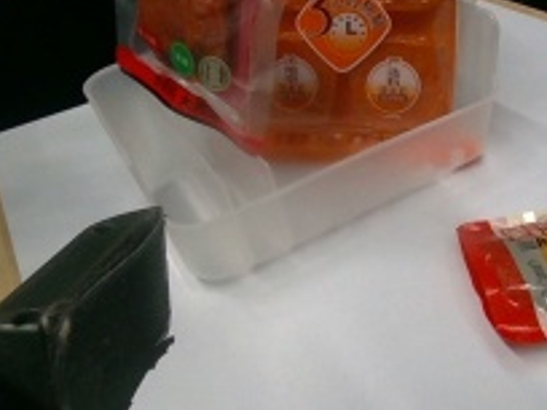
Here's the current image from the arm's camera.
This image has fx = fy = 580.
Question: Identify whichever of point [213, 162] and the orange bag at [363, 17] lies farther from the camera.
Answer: Point [213, 162] is further.

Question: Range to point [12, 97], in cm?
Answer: I'd say 133.8 centimeters.

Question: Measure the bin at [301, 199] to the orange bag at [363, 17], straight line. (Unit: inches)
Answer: Close to 5.3 inches.

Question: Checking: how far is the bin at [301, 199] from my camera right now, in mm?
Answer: The depth is 323 millimeters.

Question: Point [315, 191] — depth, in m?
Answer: Close to 0.324 meters.

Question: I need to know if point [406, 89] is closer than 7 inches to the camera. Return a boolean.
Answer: false

